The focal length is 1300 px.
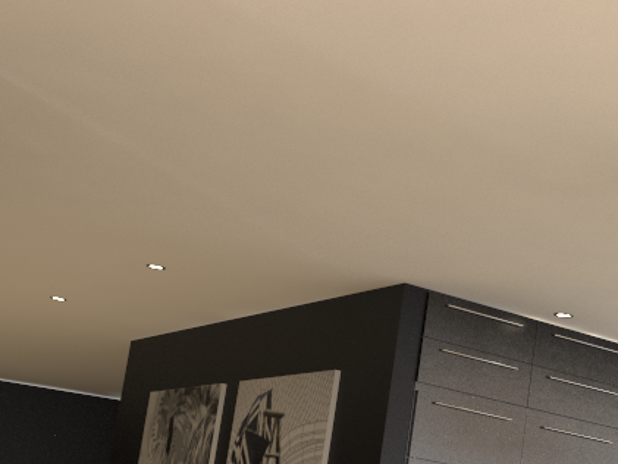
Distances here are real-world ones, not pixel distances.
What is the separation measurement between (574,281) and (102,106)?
2470mm

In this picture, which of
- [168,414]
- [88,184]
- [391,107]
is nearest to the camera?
[391,107]

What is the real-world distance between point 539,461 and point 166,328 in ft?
10.4

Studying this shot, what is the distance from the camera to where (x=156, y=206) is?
5870mm

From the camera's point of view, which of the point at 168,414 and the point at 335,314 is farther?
the point at 168,414

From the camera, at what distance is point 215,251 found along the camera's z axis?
21.5ft

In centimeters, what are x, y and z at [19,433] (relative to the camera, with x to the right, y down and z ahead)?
(-299, 210, 1361)

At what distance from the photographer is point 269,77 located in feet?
13.5

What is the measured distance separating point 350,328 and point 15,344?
4789mm

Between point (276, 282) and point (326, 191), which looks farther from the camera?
point (276, 282)

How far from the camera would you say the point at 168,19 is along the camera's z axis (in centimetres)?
382

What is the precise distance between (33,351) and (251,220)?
5823mm

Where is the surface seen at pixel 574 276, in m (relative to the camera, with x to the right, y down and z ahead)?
(1.23, 0.20, 5.93)

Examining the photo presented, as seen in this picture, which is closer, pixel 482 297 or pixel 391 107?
pixel 391 107

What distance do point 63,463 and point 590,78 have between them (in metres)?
10.9

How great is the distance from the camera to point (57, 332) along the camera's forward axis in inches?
391

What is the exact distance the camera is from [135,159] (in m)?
5.22

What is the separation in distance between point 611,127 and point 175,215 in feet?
8.14

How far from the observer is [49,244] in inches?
275

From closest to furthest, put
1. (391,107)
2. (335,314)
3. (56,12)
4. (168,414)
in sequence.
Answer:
(56,12), (391,107), (335,314), (168,414)

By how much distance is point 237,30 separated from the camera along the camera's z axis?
3.81 m

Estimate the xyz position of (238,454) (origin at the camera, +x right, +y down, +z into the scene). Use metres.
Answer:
(-0.42, 1.31, 7.64)

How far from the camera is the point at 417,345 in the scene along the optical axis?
21.4 ft
